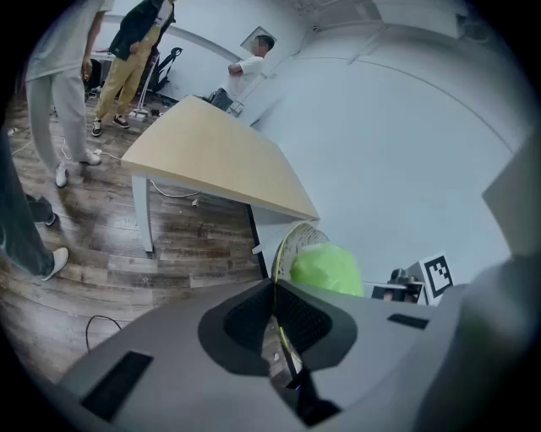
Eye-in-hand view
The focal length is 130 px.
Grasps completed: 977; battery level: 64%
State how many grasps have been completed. 977 grasps
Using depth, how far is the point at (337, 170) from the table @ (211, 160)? ~79.9 centimetres
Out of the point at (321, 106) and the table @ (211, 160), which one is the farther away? the point at (321, 106)
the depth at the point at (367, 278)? ~57.5 centimetres
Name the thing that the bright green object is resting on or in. a round, plate-like object
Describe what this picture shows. A fisheye view past a gripper shows a light wooden table against a white wall, a bright green object on a round plate-like item, a black-and-white square marker, and several people standing on a wood-look floor.
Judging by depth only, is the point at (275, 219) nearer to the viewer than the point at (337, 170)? no
